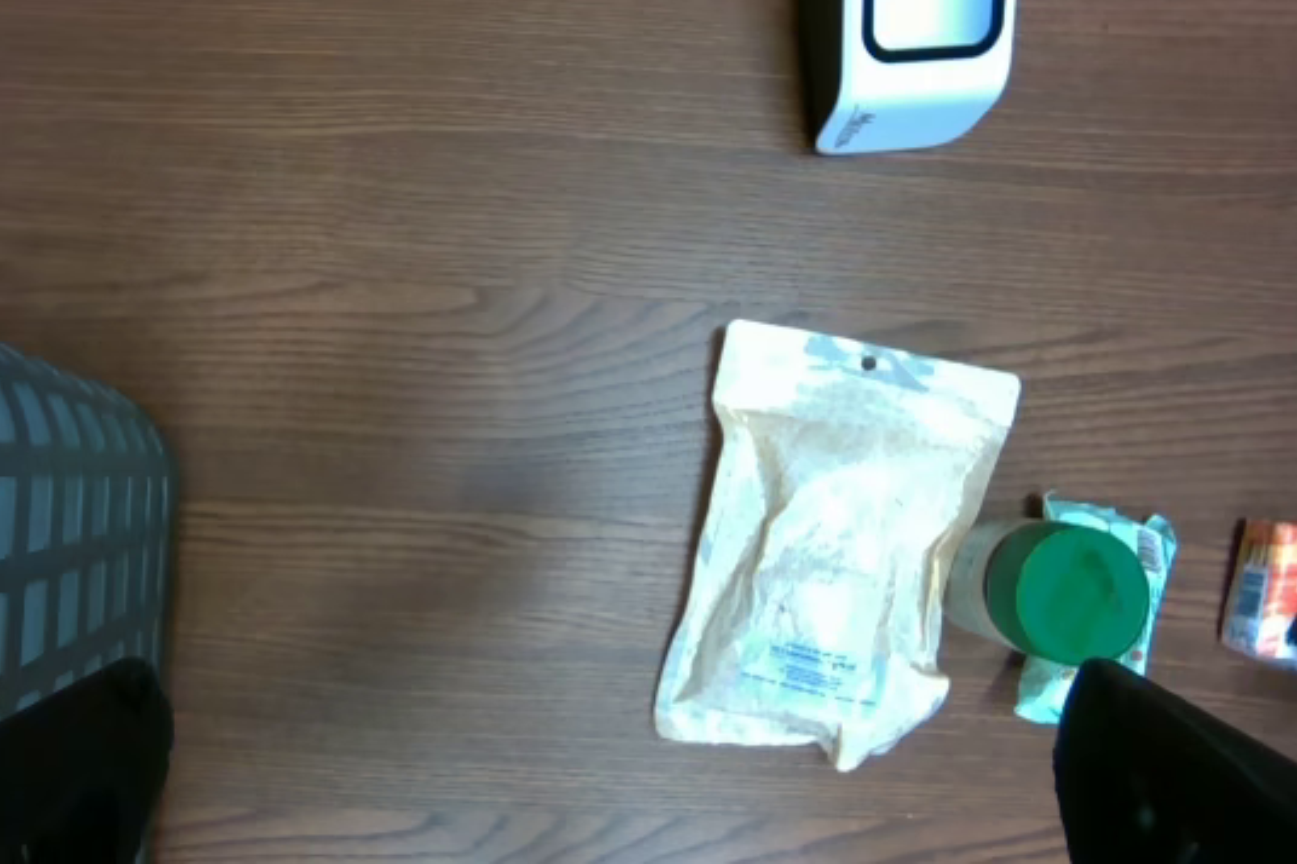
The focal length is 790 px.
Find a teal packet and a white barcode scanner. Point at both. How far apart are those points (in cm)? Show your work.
Teal packet: at (1155, 528), depth ≈ 43.3 cm
White barcode scanner: at (908, 52), depth ≈ 38.5 cm
Offset across the image ≈ 28.9 cm
Depth offset = 43.3 - 38.5 = 4.8 cm
Distance = √(offset across the image² + depth offset²) = √(28.9² + 4.8²) = 29.3 cm
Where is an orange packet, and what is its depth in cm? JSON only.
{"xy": [1283, 584], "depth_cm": 42.7}
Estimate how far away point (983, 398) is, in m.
0.414
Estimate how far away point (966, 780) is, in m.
0.440
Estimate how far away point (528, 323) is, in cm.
43.3
